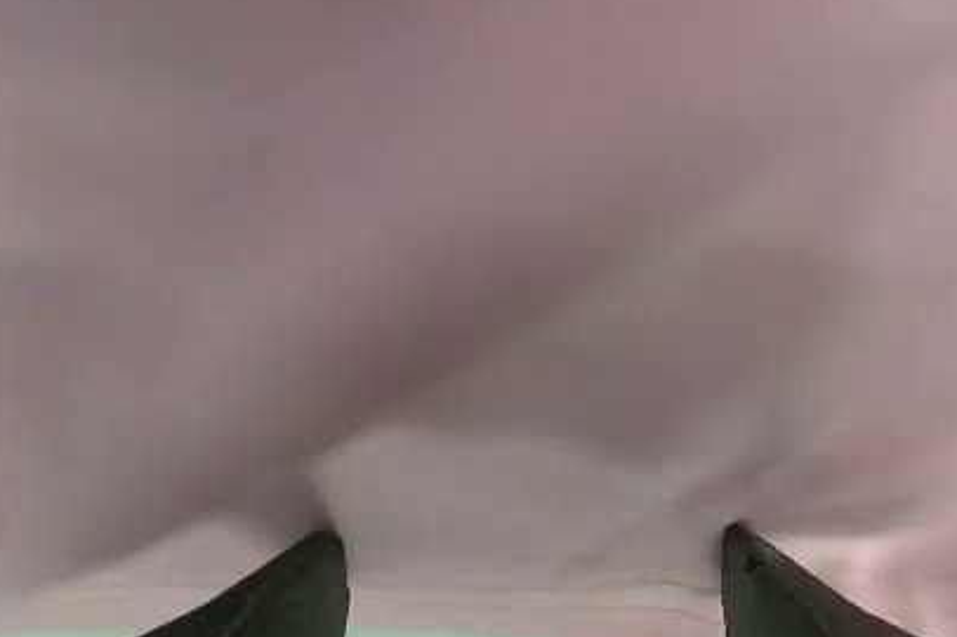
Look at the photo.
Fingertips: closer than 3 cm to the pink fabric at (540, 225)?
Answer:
Nope
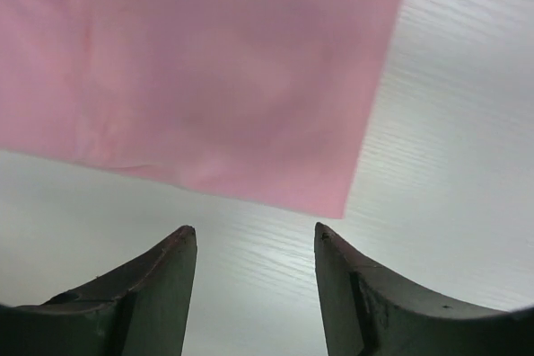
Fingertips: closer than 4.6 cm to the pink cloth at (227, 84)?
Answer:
Nope
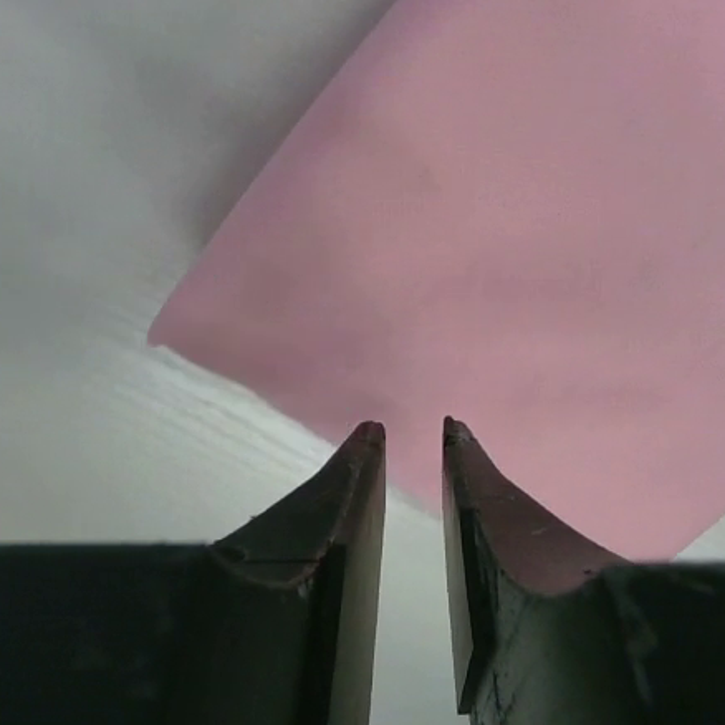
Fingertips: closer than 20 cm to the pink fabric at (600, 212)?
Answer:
Yep
